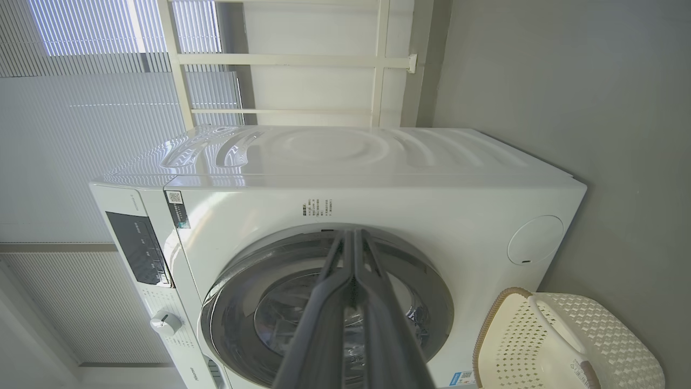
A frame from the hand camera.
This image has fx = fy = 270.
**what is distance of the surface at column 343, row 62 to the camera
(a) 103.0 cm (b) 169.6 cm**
a

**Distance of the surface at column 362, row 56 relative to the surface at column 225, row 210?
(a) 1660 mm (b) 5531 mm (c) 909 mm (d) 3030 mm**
c

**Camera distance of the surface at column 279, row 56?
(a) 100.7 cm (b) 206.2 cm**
a

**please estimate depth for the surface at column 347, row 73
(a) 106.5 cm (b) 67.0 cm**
a

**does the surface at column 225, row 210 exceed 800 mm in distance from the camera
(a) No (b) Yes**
a

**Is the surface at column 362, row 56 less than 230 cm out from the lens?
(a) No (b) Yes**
b

